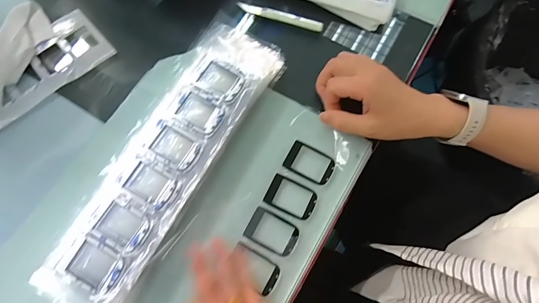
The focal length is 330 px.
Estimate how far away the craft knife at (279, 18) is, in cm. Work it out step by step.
Opposite edges: (236, 4), (323, 28)
True size across the view ≈ 11.1 cm
Apparent size = √((323 - 236)² + (28 - 4)²) = 90 px
Distance from the camera = focal length · true size / apparent size = 330 · 11.1 / 90 = 40.7 cm
